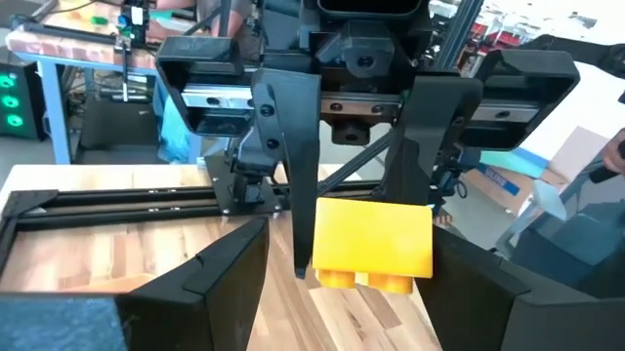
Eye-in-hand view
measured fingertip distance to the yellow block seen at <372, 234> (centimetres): 2.0
